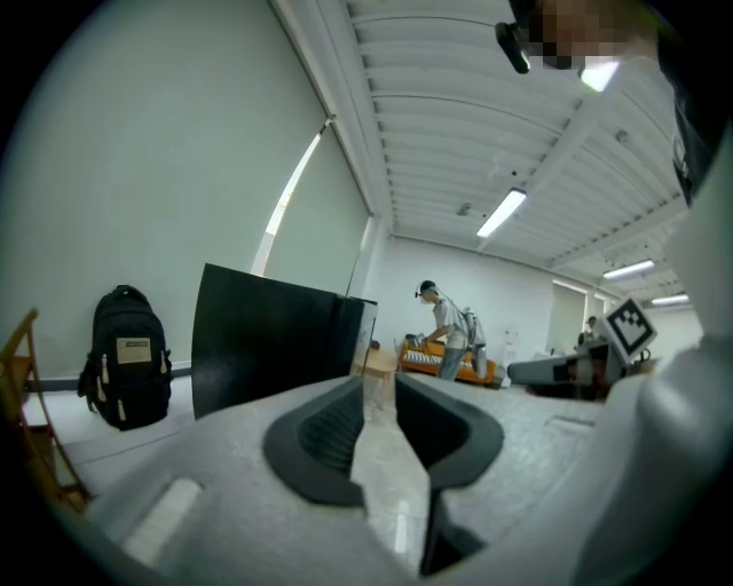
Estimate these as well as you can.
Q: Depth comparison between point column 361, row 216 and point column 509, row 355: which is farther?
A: Point column 509, row 355
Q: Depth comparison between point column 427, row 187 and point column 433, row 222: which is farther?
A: Point column 433, row 222
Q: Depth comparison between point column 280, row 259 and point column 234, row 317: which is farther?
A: Point column 280, row 259
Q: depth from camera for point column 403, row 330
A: 3.48 m
